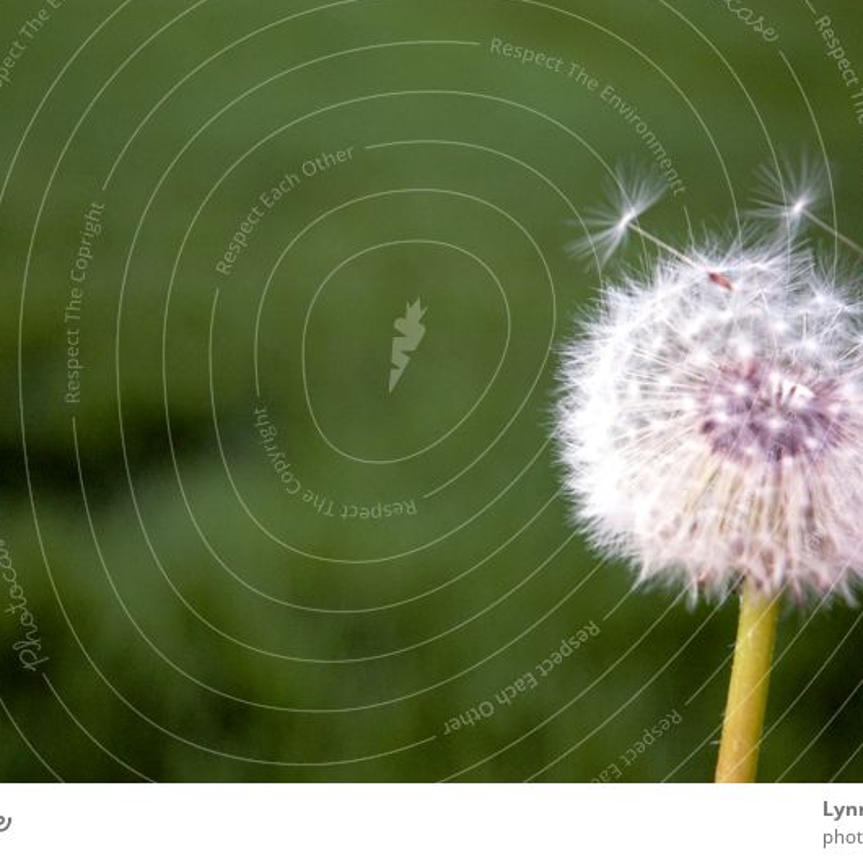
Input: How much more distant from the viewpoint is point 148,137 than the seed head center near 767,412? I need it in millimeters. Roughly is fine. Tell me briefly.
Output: Just about 73 mm.
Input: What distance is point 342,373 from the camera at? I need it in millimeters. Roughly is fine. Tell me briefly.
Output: Its depth is about 309 mm.
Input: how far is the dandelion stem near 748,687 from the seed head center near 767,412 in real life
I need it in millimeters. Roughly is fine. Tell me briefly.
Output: About 30 mm.
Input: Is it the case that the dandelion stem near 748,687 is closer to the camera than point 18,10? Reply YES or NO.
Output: YES.
